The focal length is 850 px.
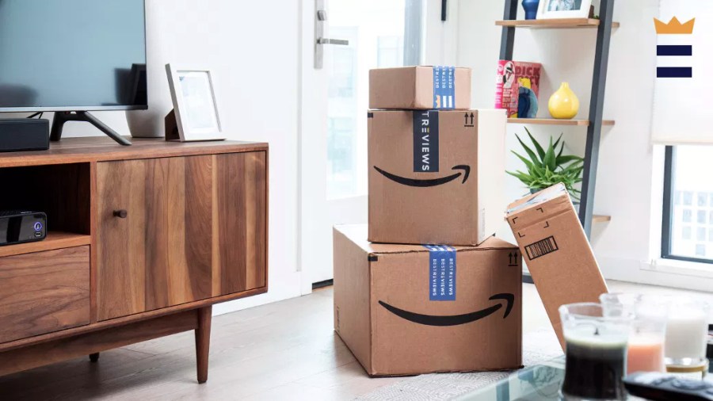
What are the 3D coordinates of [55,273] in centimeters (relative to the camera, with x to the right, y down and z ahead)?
(-68, 17, 192)

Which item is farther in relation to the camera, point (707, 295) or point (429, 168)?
point (707, 295)

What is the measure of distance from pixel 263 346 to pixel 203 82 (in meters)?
0.86

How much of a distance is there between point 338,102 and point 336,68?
148 mm

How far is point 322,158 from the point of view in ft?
11.6

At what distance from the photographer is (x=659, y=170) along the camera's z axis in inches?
151

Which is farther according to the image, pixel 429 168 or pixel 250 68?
pixel 250 68

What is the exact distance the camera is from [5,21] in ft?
6.61

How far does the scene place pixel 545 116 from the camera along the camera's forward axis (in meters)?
4.08

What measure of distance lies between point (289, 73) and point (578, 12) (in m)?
1.29

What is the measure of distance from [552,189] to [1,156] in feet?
4.84

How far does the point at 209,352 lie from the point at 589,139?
6.40 feet

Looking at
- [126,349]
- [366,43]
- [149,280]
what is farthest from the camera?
[366,43]

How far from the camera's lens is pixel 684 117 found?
144 inches

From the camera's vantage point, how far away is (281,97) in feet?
10.9

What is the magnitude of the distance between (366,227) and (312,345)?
1.38ft

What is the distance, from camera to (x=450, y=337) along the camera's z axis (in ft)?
7.96

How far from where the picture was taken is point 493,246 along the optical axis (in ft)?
8.01

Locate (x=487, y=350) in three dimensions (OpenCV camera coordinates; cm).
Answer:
(38, 43, 245)

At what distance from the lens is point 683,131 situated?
366 cm

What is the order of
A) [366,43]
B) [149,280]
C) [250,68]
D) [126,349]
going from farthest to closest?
[366,43] → [250,68] → [126,349] → [149,280]

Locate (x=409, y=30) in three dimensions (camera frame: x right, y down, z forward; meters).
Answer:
(0.26, -0.82, 4.08)

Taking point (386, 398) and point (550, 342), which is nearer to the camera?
point (386, 398)
